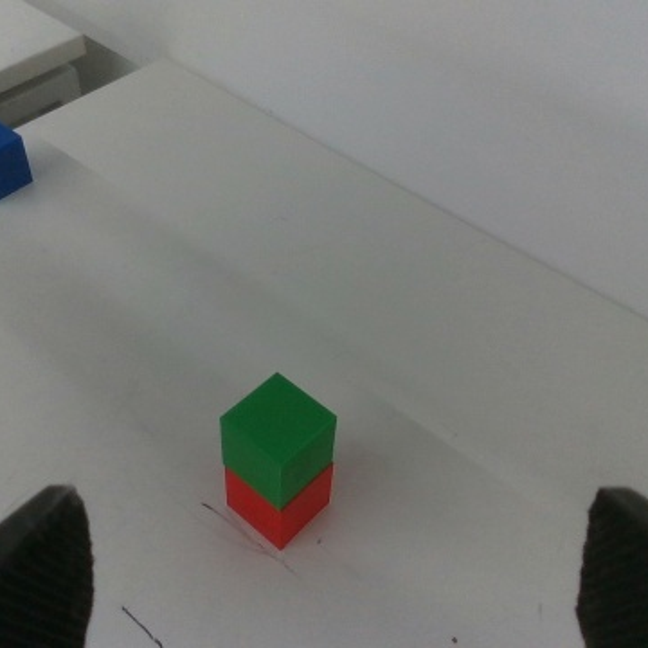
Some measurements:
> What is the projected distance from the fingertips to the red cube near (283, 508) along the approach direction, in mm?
approx. 329 millimeters
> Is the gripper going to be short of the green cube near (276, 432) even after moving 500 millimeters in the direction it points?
no
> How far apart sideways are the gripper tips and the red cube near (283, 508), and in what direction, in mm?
15 millimeters left
